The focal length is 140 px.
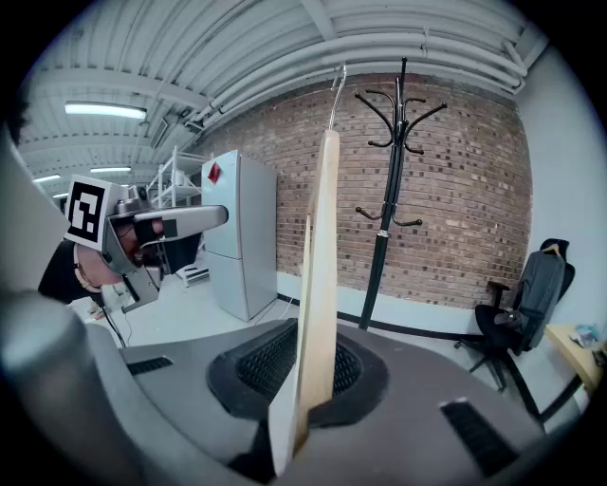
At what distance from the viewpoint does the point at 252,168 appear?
1091 mm

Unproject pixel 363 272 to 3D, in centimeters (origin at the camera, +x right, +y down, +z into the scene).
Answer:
(55.2, 25.9, 126.4)

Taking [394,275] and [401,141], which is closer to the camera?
[401,141]

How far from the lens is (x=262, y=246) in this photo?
1371 mm

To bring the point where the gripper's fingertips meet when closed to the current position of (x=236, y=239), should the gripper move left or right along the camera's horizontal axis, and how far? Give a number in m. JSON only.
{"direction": "left", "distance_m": 0.522}

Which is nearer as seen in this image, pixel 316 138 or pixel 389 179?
pixel 389 179

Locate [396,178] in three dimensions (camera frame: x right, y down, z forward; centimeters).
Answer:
(35.5, -25.4, 46.5)

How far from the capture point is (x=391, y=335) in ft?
3.692

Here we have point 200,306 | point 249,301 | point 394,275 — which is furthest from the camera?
point 200,306

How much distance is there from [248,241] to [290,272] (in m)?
0.663

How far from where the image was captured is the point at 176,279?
1.893 m

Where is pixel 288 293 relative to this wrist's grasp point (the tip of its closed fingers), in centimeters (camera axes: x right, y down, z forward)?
(-17.9, 53.0, 155.1)

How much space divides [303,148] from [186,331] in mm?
2121

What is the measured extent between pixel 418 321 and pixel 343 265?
0.947m

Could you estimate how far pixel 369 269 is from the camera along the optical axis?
123.2 centimetres

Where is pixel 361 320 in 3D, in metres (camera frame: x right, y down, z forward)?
(0.284, 0.373, 0.634)

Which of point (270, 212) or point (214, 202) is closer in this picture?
point (214, 202)

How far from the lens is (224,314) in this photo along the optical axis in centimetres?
133.3

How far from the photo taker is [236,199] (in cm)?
100.0

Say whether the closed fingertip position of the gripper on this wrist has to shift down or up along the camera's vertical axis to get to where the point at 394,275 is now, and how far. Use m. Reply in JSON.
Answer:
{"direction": "down", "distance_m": 0.220}

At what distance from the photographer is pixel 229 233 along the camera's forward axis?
1.075m

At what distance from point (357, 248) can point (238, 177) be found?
3.786ft

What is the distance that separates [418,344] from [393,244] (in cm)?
98.7

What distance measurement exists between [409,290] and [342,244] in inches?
29.71

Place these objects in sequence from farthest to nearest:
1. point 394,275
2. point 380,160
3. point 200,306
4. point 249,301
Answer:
point 200,306 > point 249,301 > point 394,275 > point 380,160

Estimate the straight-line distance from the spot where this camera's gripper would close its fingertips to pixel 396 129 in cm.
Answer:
69.9

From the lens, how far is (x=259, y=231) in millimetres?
1303
